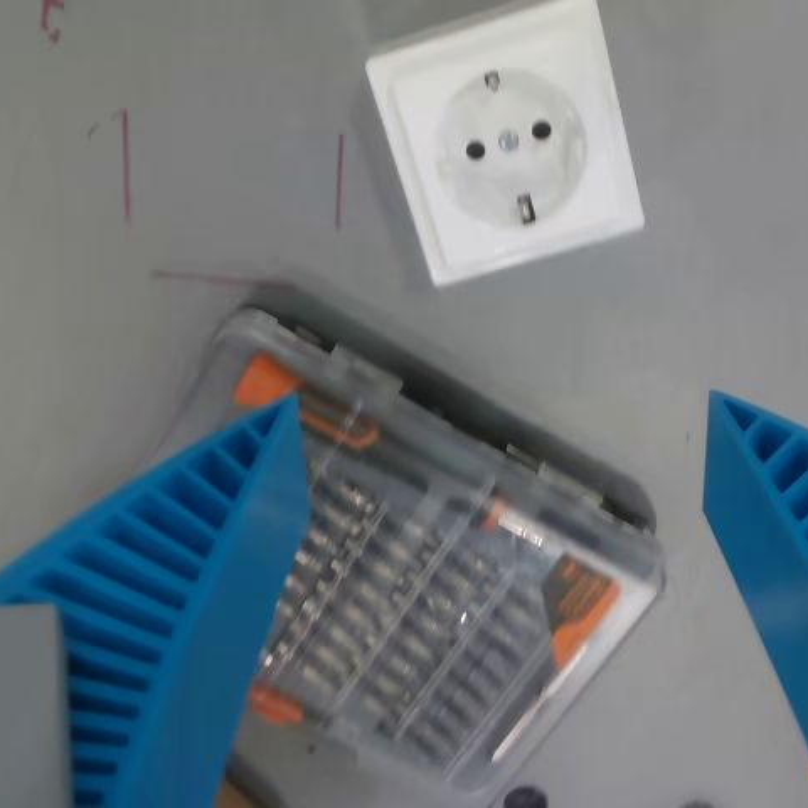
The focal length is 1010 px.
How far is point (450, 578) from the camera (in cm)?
35.4
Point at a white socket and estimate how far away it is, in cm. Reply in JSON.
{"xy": [500, 113], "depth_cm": 27.9}
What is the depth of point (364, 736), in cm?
38.0
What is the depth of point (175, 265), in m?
0.332
